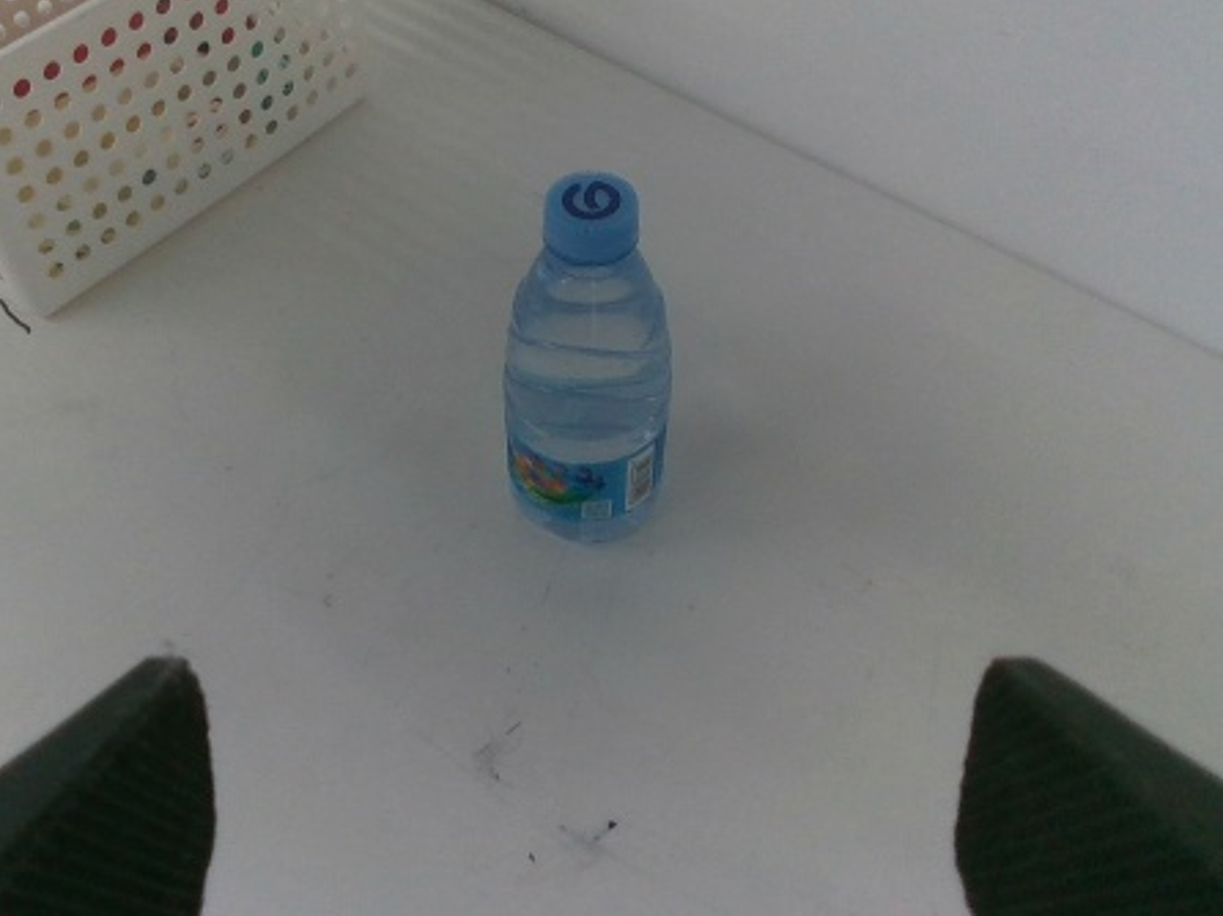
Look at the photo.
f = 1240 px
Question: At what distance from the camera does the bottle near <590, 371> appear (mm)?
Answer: 440 millimetres, roughly.

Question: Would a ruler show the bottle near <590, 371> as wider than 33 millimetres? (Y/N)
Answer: Y.

